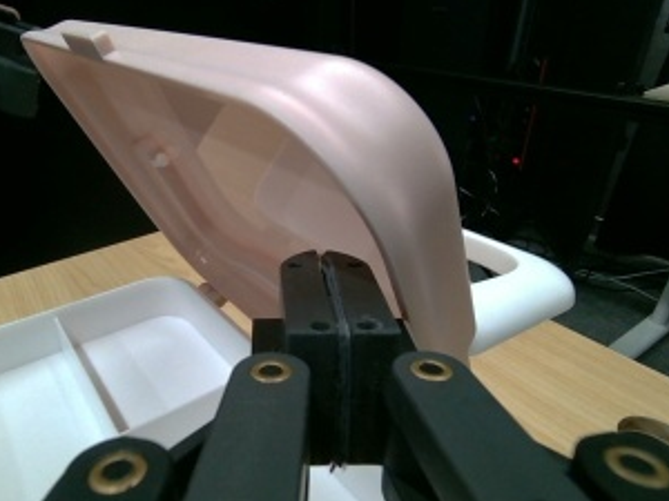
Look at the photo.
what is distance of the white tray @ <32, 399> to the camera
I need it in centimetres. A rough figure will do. 23 cm.
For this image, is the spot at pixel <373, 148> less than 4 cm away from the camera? No.
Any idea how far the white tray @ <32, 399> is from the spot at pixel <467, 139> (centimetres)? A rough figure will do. 167 cm.
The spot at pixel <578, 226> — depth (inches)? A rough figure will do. 73 in.
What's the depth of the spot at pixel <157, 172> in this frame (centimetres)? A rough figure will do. 26 cm.
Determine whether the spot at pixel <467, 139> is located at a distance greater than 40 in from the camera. Yes.
